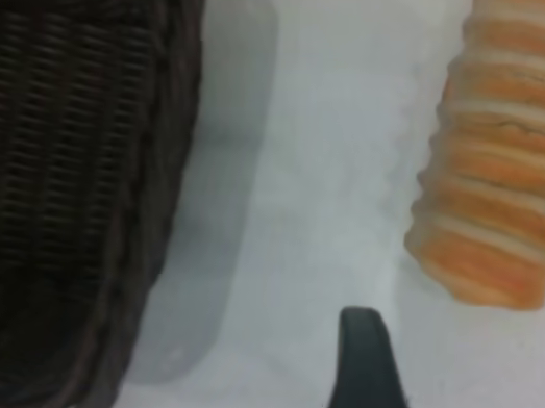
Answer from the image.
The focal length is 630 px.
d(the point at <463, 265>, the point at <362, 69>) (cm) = 10.8
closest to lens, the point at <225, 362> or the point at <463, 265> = point at <463, 265>
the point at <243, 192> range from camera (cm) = 30.4
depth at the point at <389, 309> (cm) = 28.6
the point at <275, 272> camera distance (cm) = 29.7
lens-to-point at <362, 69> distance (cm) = 29.9
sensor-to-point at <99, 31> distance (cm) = 32.1
